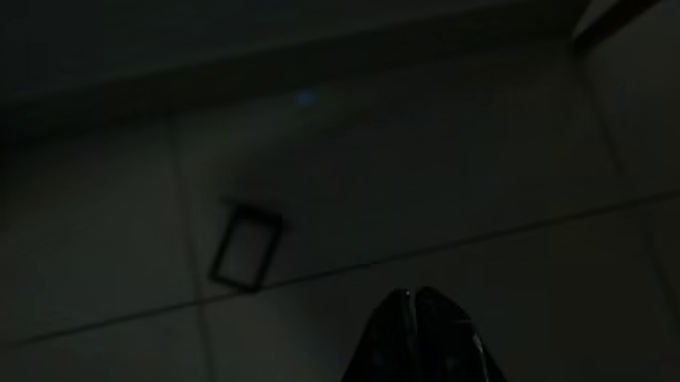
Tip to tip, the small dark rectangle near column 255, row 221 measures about 110 mm.
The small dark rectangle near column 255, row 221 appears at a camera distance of 734 mm.
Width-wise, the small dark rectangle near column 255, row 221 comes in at 70 mm.
